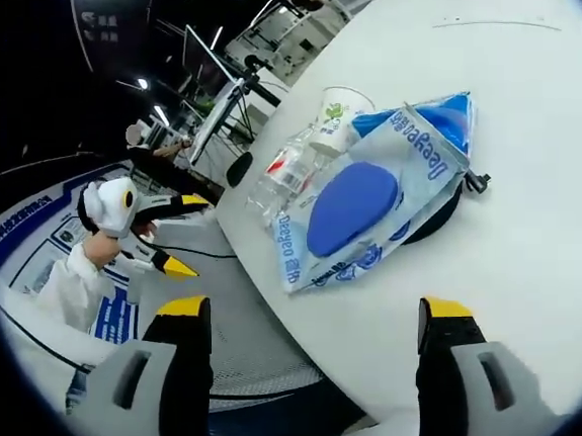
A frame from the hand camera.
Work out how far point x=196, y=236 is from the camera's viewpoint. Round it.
about 0.46 metres
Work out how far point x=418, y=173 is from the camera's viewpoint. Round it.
about 0.13 metres
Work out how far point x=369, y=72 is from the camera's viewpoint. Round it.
about 0.31 metres
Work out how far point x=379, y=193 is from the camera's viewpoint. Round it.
about 0.16 metres
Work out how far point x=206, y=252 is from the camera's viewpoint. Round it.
about 0.42 metres
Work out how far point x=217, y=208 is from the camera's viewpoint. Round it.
about 0.60 metres
